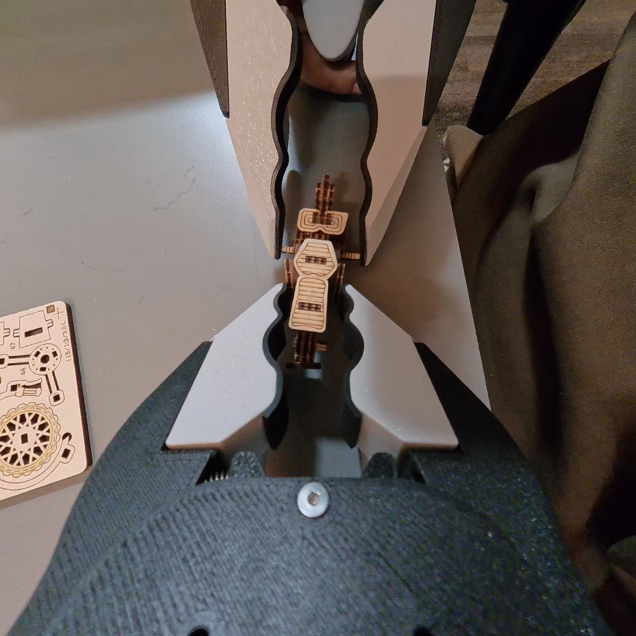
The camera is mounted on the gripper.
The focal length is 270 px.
### What's farther from the viewpoint: the small model at pixel 311,275 or the part sheet at pixel 34,396?
The part sheet.

### What's farther from the viewpoint: the surface at 422,356 or the grey table at pixel 120,206?
The grey table at pixel 120,206.

### What's farther from the viewpoint: the surface at 359,55 or the surface at 440,128?
The surface at 440,128.

